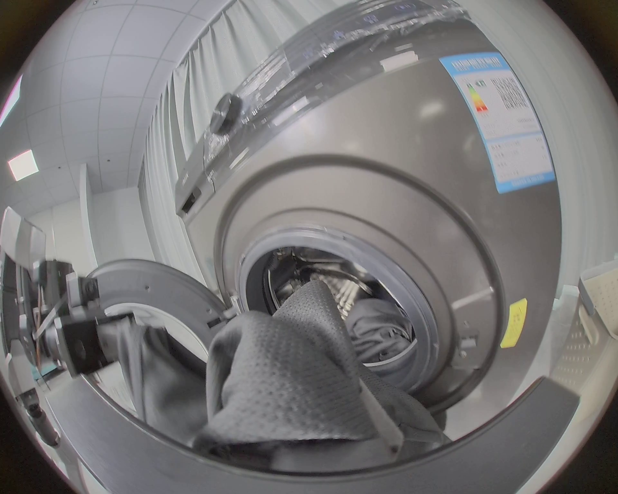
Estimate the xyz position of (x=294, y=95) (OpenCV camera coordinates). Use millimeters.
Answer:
(-15, -153, 133)

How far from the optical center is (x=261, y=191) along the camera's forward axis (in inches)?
8.13

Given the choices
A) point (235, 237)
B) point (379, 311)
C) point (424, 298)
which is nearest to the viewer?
point (424, 298)

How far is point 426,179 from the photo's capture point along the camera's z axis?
11.0 cm

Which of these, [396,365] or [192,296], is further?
[192,296]

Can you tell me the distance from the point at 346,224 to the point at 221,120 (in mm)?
208

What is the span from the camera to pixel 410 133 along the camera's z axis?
104mm

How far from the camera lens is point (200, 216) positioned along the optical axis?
1.016 ft

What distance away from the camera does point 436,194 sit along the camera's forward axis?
0.11 metres

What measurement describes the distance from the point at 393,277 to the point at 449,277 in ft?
0.17

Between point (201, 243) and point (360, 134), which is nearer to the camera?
point (360, 134)

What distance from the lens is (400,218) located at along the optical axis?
5.29 inches

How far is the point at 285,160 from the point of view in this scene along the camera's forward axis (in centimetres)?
16.9

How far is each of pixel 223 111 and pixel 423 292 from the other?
0.32 m

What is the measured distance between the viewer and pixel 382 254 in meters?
0.15

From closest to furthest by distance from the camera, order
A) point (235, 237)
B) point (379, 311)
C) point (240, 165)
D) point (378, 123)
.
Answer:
1. point (378, 123)
2. point (240, 165)
3. point (235, 237)
4. point (379, 311)

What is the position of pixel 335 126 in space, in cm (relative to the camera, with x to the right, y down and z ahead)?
(2.3, -11.0, 13.1)

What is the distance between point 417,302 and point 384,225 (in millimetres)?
85

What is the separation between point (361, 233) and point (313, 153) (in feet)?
0.30

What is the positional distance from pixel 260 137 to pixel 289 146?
0.04 m

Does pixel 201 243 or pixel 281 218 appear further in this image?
pixel 201 243

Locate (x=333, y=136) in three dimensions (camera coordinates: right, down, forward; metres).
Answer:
(0.022, -0.101, 0.135)

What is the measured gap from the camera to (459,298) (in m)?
0.12
